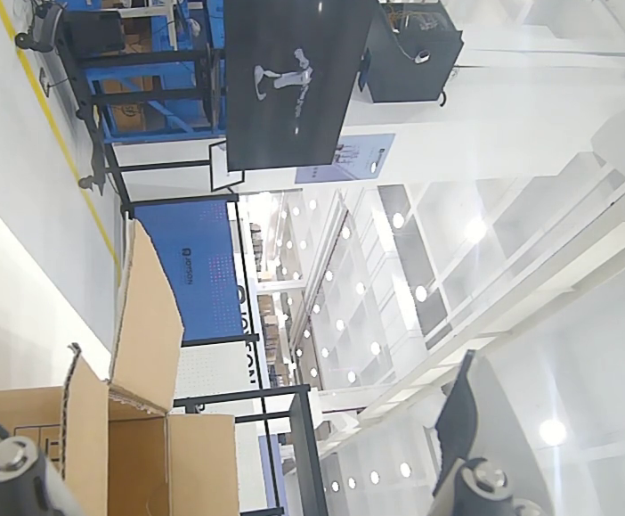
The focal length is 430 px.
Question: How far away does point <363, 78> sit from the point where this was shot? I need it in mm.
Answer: 3452 millimetres

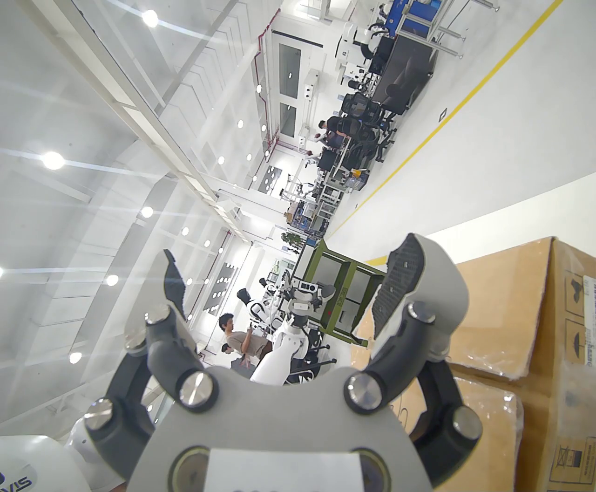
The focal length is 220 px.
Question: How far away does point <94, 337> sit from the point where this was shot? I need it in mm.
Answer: 4073 millimetres

